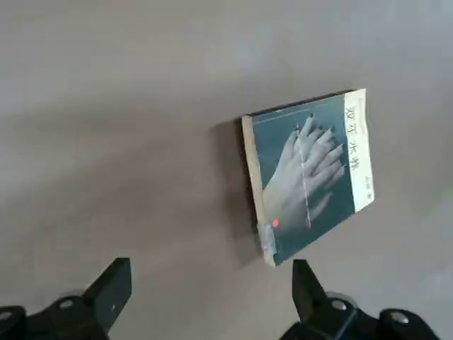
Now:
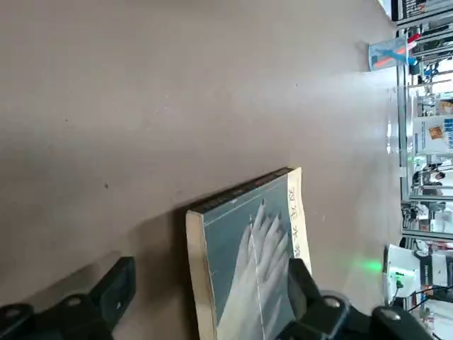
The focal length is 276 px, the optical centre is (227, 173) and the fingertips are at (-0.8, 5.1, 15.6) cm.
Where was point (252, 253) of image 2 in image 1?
[297, 152]
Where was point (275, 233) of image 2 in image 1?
[326, 142]
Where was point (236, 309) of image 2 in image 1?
[280, 186]
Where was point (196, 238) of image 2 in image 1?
[248, 132]
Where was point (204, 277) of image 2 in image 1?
[253, 157]
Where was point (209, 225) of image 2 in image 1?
[256, 124]
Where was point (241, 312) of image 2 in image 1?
[285, 190]
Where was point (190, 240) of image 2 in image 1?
[245, 134]
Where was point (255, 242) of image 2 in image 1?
[301, 145]
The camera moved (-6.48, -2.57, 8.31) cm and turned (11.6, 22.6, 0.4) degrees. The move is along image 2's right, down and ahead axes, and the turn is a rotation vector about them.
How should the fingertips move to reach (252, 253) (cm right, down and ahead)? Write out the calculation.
Same point in image 1: (297, 152)
Lens distortion: small
Corrected for the turn = (297, 152) rotated by (-11.6, -22.6, -0.4) degrees = (186, 209)
Disparity in x = 186 - 252 = -66 px
Pixels from centre = 186 - 227 = -41 px
Depth = (focal length × move right - pixels from centre × move ahead) / disparity = (276 × (-6.48) - (-41) × 8.31) / (-66) = (-1788.48 - (-340.71)) / (-66) = -1447.77 / (-66) = 21.9 cm
Right of the camera = (x - centre x) × depth / focal length = (252 - 227) × 21.9 / 276 = 2.0 cm
Down from the camera = (y - centre y) × depth / focal length = (253 - 173) × 21.9 / 276 = 6.3 cm
From the fingertips = (right, down, depth) - fingertips = (2.0, 6.3, 21.9) - (-0.8, 5.1, 15.6) = (2.8, 1.2, 6.3) cm
Between the fingers? no
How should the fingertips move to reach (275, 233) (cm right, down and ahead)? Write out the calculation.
Same point in image 1: (326, 142)
Lens distortion: small
Corrected for the turn = (326, 142) rotated by (-11.6, -22.6, -0.4) degrees = (213, 199)
Disparity in x = 213 - 275 = -62 px
Pixels from centre = 213 - 227 = -14 px
Depth = (focal length × move right - pixels from centre × move ahead) / disparity = (276 × (-6.48) - (-14) × 8.31) / (-62) = (-1788.48 - (-116.34)) / (-62) = -1672.14 / (-62) = 27.0 cm
Right of the camera = (x - centre x) × depth / focal length = (275 - 227) × 27.0 / 276 = 4.7 cm
Down from the camera = (y - centre y) × depth / focal length = (233 - 173) × 27.0 / 276 = 5.9 cm
From the fingertips = (right, down, depth) - fingertips = (4.7, 5.9, 27.0) - (-0.8, 5.1, 15.6) = (5.5, 0.8, 11.4) cm
Between the fingers? no
